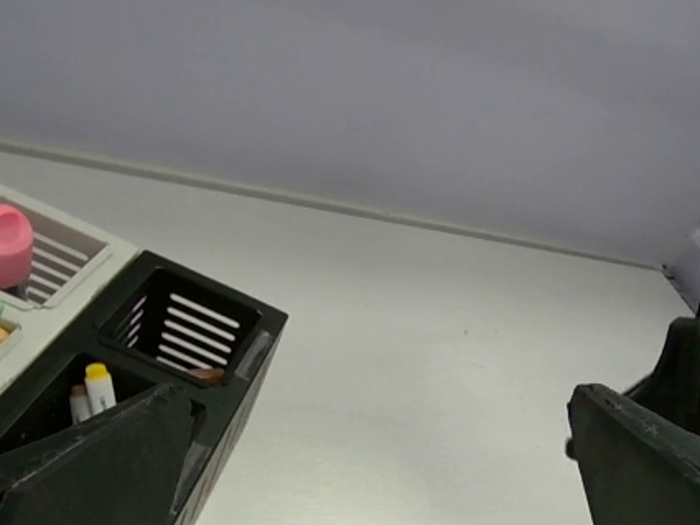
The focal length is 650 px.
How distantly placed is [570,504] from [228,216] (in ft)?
1.521

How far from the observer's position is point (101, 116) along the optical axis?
2.398 feet

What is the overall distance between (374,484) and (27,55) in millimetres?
536

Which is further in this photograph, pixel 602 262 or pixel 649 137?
pixel 602 262

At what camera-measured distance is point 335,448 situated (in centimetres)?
52.8

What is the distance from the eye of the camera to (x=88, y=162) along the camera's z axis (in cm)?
73.7

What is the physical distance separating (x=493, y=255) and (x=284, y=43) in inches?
14.79

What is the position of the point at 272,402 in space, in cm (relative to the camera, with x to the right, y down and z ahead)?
(-6.5, 11.9, 54.5)

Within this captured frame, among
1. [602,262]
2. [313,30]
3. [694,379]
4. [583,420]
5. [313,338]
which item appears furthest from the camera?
[602,262]

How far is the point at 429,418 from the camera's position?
0.590 meters

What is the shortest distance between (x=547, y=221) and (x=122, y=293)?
705 millimetres

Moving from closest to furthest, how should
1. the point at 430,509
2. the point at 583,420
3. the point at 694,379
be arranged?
the point at 583,420
the point at 694,379
the point at 430,509

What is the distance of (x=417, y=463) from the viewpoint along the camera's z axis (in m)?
0.544

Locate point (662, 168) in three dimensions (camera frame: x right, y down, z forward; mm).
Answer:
(462, -139, 930)

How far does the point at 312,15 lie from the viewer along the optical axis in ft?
2.311

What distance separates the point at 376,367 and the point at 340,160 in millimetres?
307

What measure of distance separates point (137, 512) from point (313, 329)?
0.511m

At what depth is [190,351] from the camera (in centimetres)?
46.9

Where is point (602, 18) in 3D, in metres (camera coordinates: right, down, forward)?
(0.297, -0.286, 0.763)

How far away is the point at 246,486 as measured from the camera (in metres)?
0.474

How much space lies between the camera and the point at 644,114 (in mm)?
863

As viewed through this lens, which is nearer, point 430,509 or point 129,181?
point 430,509
